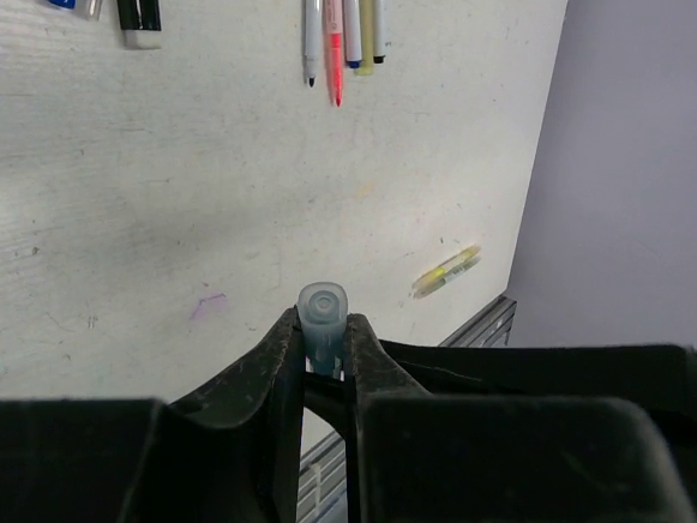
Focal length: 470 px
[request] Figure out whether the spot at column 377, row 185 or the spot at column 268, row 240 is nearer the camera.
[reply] It's the spot at column 268, row 240.
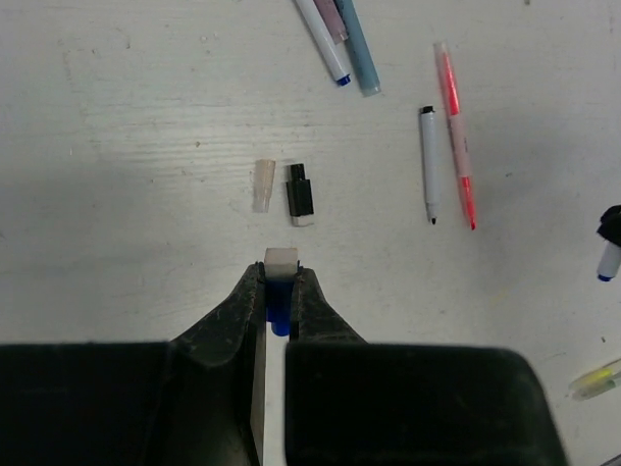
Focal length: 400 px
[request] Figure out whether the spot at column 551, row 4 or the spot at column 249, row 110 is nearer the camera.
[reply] It's the spot at column 249, row 110.
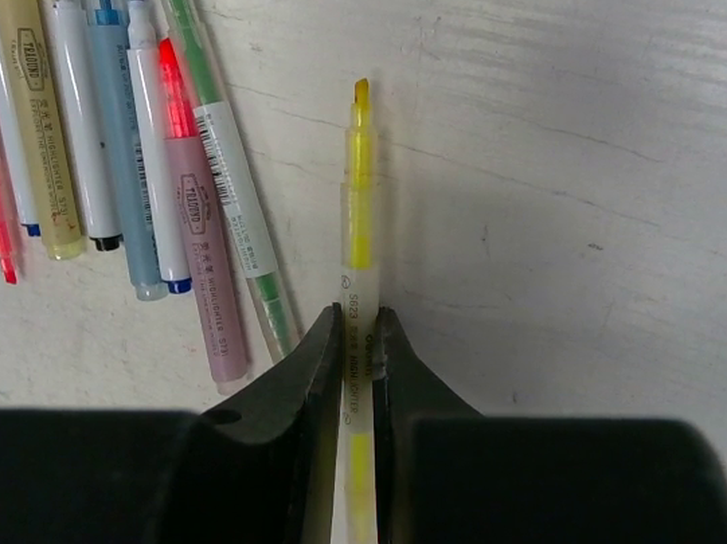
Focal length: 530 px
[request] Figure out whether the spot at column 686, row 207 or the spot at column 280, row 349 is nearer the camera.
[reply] It's the spot at column 686, row 207.
